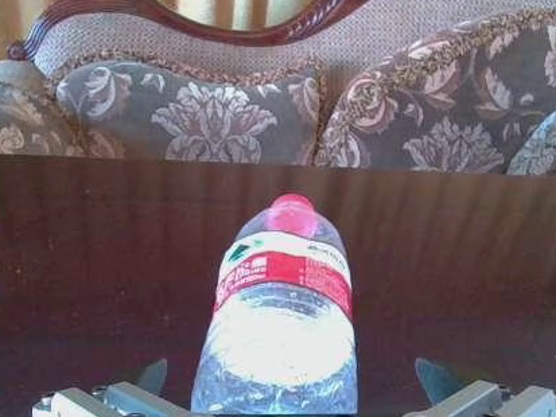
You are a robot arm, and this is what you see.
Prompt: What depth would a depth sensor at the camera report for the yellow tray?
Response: I'd need a view that shows the yellow tray, and this one doesn't.

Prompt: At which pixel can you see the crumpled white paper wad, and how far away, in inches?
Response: This image doesn't seem to have a crumpled white paper wad in it.

Prompt: Give a pixel on a bottle, and its distance along the optical axis in inches.
Response: (278, 319), 8 inches

